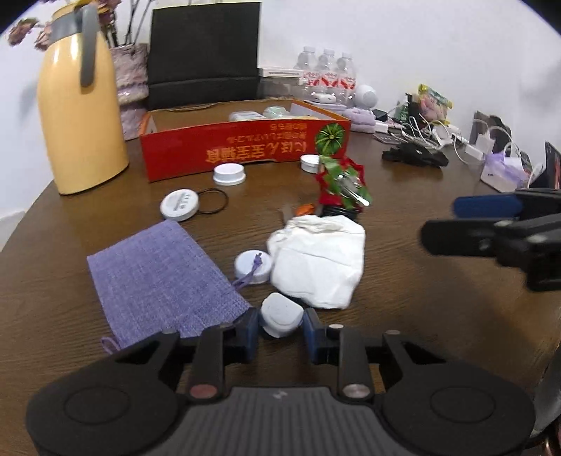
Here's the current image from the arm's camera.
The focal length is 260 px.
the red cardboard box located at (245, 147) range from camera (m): 0.338
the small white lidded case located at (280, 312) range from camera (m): 0.151
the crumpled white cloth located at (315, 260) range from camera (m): 0.193
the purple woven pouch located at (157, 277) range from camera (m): 0.184
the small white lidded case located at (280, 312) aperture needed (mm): 25
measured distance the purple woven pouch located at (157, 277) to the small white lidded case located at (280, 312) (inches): 4.0
